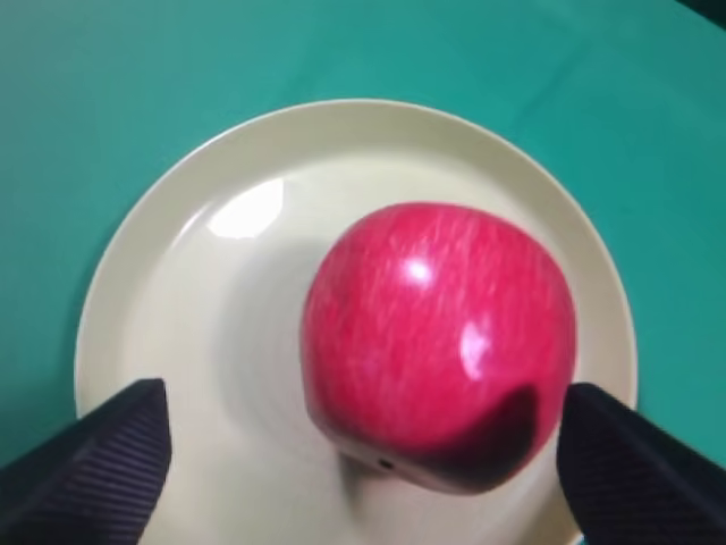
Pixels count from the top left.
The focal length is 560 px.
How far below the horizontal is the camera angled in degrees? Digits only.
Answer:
70
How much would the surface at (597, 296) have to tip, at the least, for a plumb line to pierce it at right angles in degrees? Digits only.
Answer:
38
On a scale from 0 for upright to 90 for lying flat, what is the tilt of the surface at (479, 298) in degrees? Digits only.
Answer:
82
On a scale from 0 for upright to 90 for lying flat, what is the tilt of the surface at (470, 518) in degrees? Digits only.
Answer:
83
